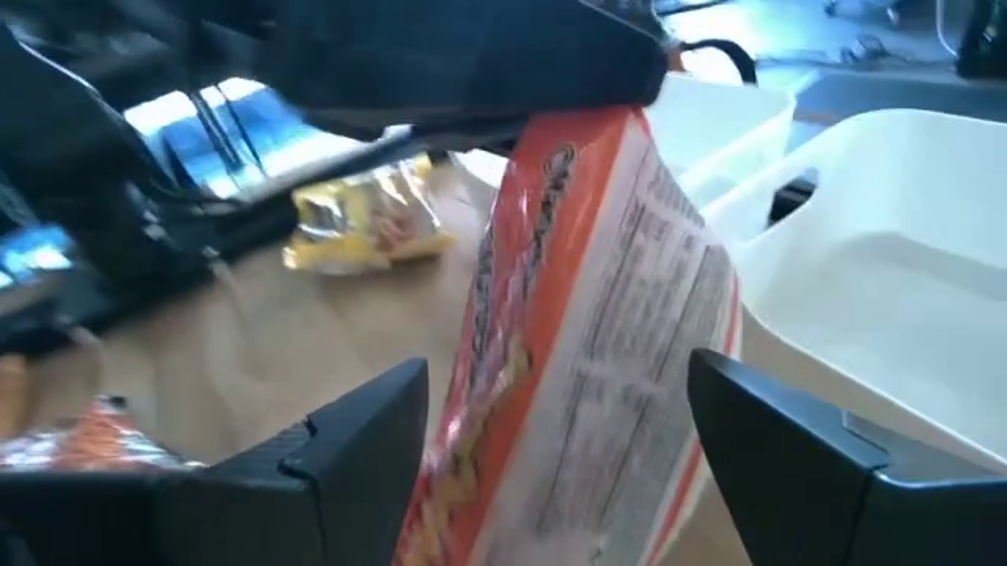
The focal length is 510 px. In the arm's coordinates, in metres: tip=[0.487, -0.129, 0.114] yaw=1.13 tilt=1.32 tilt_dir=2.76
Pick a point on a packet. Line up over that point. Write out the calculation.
Packet: at (598, 315)
Where the gripper would land: (562, 369)
Gap right in the picture ≈ 0.009 m
Gap up in the picture ≈ 0.003 m
Picture right, in the arm's axes = (cos(yaw), sin(yaw)) = (cos(1.13), sin(1.13)) = (0.427, 0.904)
Picture up, in the arm's axes = (-sin(yaw), cos(yaw)) = (-0.904, 0.427)
Move = gap right * picture right + gap up * picture up = 0.009 * (0.427, 0.904) + 0.003 * (-0.904, 0.427) = (0.001, 0.009) m
Target = tip + move = (0.487, -0.129) + (0.001, 0.009) = (0.488, -0.120) m
Length of the move = sqrt(0.001^2 + 0.009^2) = 0.009 m
Lined up before moving (within 0.02 m)? 0.009 < 0.02, so yes
